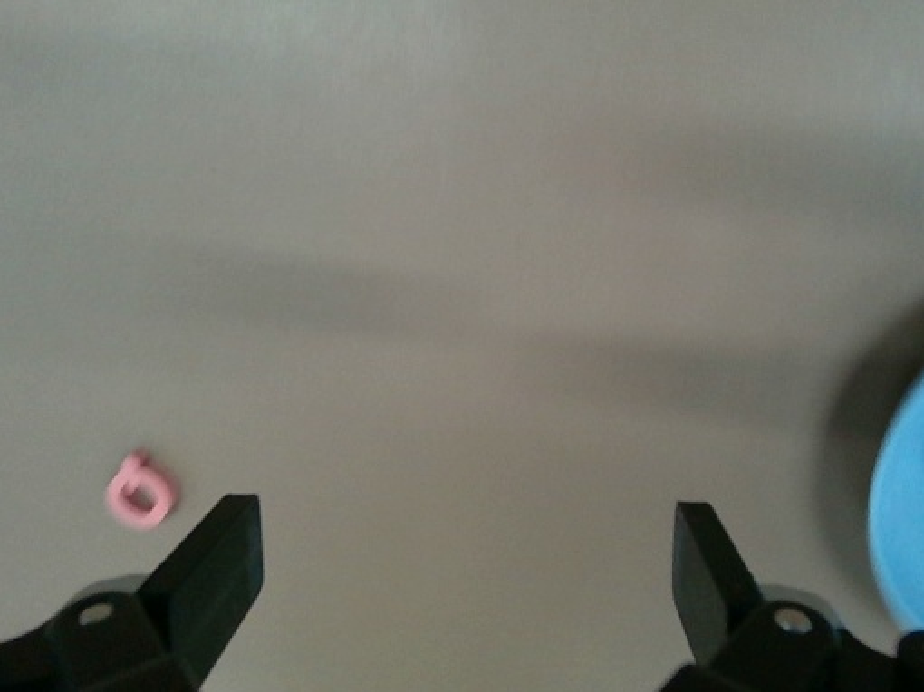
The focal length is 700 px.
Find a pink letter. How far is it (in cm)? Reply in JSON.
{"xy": [140, 493], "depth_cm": 35.2}
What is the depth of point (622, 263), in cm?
30.0
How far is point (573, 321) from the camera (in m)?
0.309
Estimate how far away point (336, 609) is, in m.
0.361
